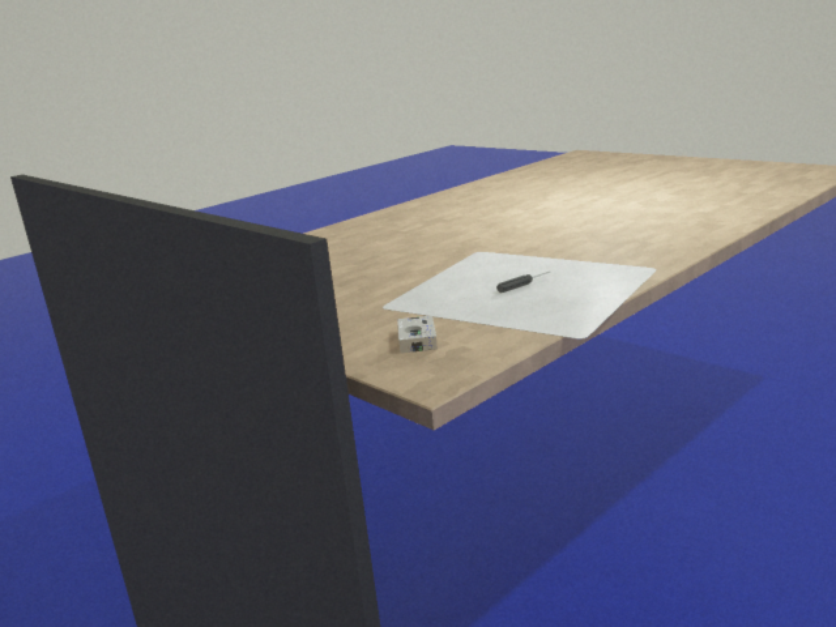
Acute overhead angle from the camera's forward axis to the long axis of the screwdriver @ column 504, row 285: 58 degrees
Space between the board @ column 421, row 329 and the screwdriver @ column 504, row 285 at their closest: 6 in
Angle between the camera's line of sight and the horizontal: 21 degrees
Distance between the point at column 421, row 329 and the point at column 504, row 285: 8 in
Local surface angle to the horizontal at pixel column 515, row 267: 0 degrees
